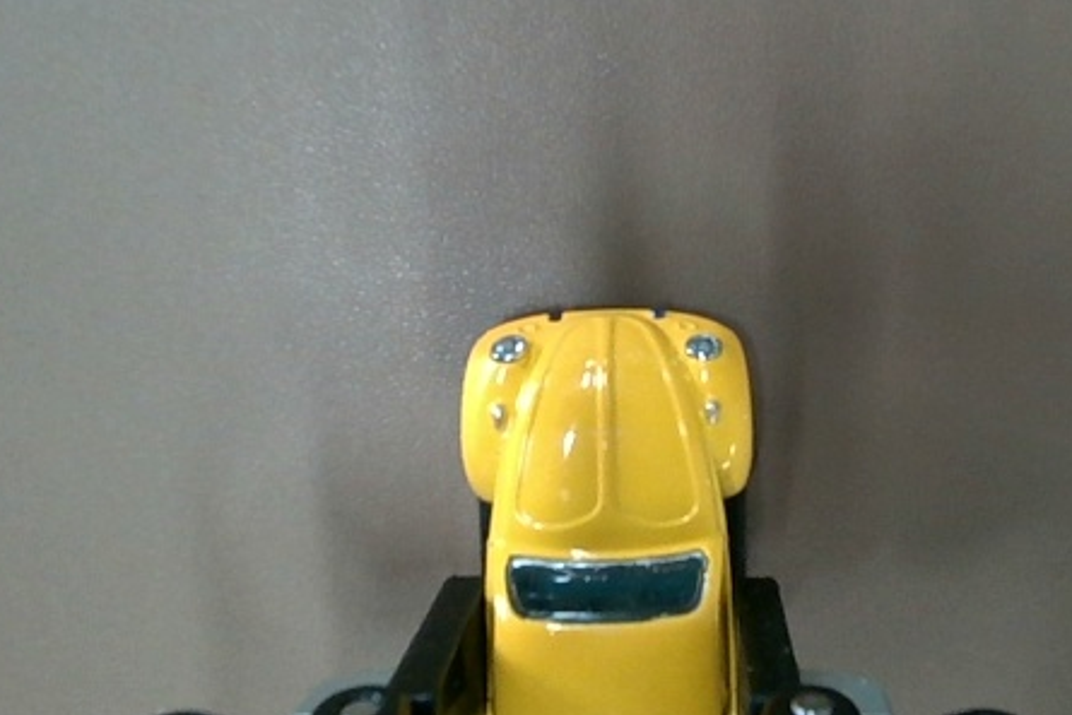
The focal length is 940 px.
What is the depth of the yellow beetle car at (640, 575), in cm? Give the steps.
Actual size ≈ 3.5 cm
Endpoints: (485, 575), (728, 575)
Size in the image = 728 - 485 = 243 px
Distance = focal length · actual size / size in the image = 940 · 3.5 / 243 = 13.5 cm
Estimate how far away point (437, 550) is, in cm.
16.5
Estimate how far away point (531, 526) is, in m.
0.132
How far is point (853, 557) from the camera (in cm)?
16.9
